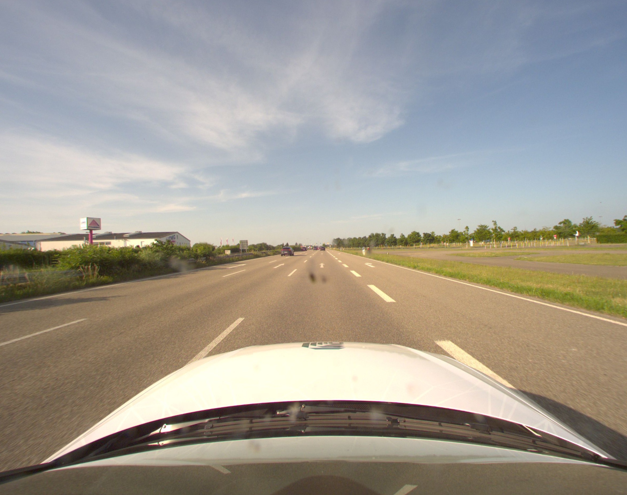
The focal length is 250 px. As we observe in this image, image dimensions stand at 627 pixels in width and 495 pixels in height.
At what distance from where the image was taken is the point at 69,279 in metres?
10.8

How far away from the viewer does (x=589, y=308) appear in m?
5.69

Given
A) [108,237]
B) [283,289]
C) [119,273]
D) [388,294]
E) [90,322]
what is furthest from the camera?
[108,237]

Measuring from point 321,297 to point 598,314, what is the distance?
6257 millimetres

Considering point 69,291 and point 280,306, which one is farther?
point 69,291

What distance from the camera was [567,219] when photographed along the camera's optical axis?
1858 inches

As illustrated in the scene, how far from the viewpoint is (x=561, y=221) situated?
47.9m

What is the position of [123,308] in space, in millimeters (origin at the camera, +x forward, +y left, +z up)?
(6654, 4864, -1541)

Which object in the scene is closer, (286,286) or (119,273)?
(286,286)

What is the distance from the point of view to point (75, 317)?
19.2 ft

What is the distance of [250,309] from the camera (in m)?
6.33

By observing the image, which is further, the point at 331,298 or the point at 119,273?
the point at 119,273

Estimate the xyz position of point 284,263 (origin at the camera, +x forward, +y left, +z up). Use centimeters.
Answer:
(2376, 267, -147)

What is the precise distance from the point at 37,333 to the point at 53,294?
5713 millimetres

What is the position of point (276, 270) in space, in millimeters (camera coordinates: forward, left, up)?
(16683, 2416, -1488)

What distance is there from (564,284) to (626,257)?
24.7m

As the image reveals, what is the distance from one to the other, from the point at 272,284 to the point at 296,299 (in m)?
3.03

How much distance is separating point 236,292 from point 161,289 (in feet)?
10.3

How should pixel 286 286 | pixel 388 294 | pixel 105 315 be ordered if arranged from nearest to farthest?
1. pixel 105 315
2. pixel 388 294
3. pixel 286 286

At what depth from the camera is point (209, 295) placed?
816cm

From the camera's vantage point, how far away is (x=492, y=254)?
122 ft

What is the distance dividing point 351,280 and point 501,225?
227 feet

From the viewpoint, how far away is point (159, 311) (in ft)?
20.7
